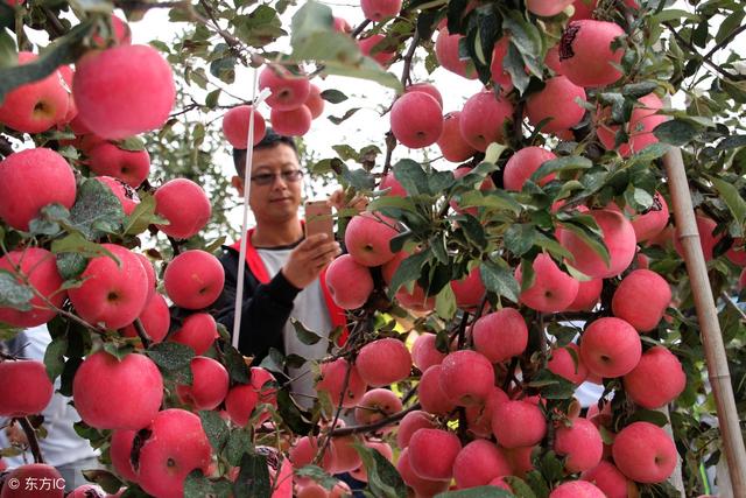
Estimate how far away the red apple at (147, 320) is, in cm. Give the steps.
Edges: (162, 294), (126, 336)
True size ≈ 6.3 cm
Apparent size = √((162 − 126)² + (336 − 294)²) = 55 px
Focal length ≈ 810 px
Depth = focal length × true size ÷ apparent size = 810 × 6.3 ÷ 55 = 92.8 cm
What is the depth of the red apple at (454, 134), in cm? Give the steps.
Edges: (444, 115), (465, 161)
True size ≈ 6.8 cm
Apparent size = √((465 − 444)² + (161 − 115)²) = 51 px
Depth = focal length × true size ÷ apparent size = 810 × 6.8 ÷ 51 = 108.0 cm
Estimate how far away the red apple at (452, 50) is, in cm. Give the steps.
Edges: (444, 27), (466, 78)
True size ≈ 7.1 cm
Apparent size = √((466 − 444)² + (78 − 27)²) = 56 px
Depth = focal length × true size ÷ apparent size = 810 × 7.1 ÷ 56 = 102.7 cm
